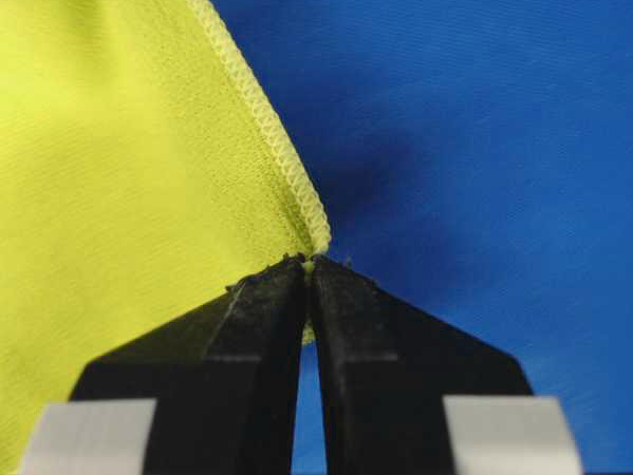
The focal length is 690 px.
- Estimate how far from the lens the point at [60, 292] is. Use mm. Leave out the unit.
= 212
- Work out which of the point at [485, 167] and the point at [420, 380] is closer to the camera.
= point at [420, 380]
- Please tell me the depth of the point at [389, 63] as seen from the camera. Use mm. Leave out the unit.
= 234
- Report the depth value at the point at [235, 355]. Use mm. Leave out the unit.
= 89
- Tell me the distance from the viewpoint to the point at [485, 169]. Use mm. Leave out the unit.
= 229
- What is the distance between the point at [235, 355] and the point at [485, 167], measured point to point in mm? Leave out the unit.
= 160
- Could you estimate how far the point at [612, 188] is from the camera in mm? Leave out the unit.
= 230
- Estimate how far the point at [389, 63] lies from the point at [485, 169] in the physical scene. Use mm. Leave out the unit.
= 48
